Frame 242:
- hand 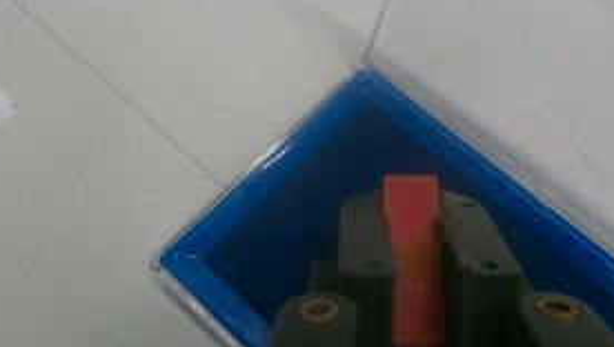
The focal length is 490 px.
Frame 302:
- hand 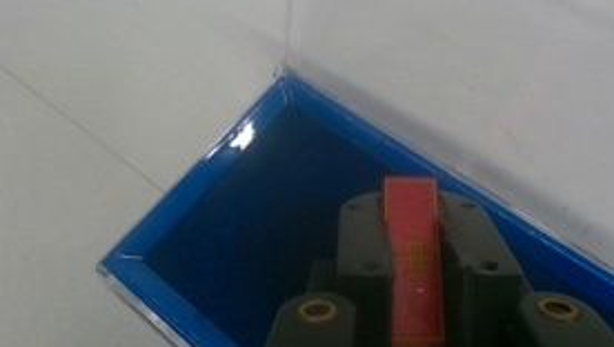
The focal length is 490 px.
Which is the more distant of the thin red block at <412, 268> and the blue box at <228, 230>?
The blue box lies farther out.

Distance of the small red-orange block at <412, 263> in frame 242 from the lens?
Depth: 3.5 in.

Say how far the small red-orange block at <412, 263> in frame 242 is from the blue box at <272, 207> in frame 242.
About 2.1 in.

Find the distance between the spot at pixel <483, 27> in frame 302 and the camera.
About 7.1 in.

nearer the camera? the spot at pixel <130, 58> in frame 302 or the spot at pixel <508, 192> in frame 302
The spot at pixel <508, 192> in frame 302 is closer.

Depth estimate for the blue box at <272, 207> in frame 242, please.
5.3 in from the camera.

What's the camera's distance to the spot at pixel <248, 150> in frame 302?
That's 6.1 in.

